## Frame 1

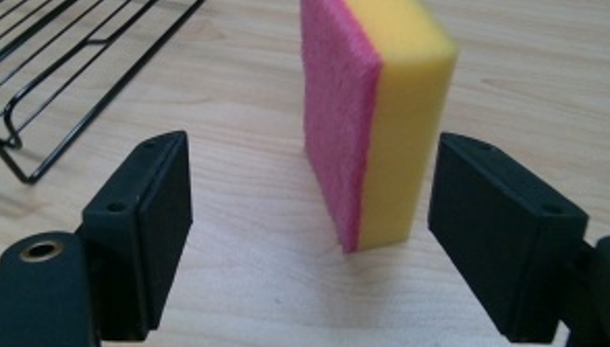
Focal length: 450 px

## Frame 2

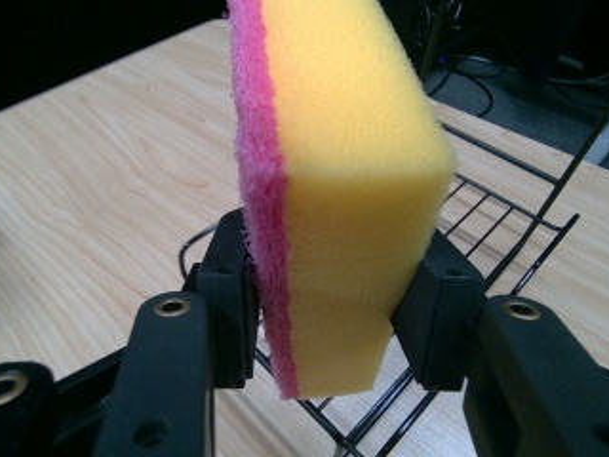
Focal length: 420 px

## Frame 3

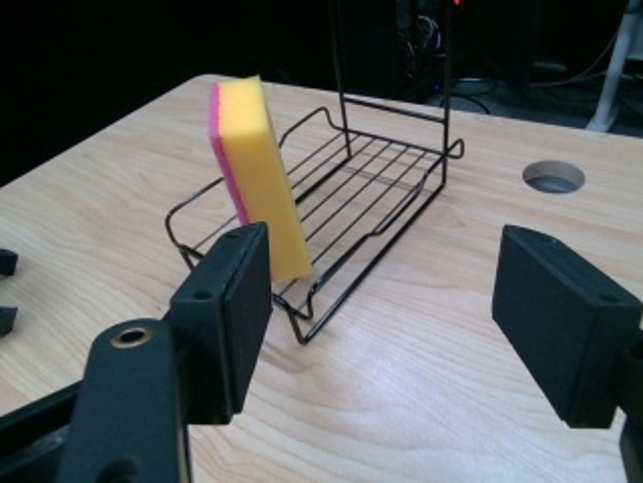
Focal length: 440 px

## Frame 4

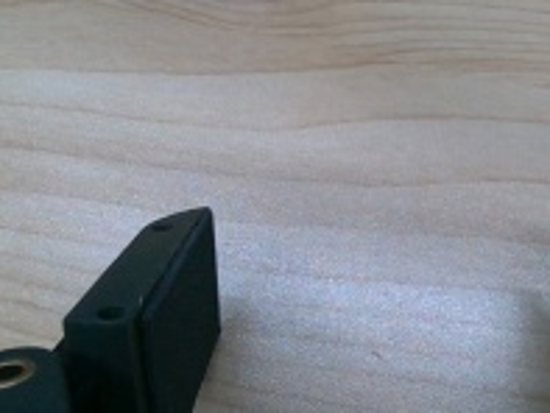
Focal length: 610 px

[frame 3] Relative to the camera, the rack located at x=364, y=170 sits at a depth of 42.4 cm.
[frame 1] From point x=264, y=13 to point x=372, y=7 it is 20.9 cm.
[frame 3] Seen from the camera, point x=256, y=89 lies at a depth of 24.6 cm.
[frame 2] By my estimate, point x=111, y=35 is 63.6 cm from the camera.
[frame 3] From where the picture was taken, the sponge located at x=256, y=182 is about 23.0 cm away.
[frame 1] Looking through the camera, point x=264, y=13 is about 32.8 cm away.
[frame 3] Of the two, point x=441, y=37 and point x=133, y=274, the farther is point x=441, y=37.
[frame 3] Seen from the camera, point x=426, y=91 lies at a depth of 180.8 cm.
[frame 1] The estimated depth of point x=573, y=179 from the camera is 23.3 cm.
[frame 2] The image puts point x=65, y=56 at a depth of 60.9 cm.
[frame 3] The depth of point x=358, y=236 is 35.6 cm.
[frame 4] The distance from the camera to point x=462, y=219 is 11.5 cm.
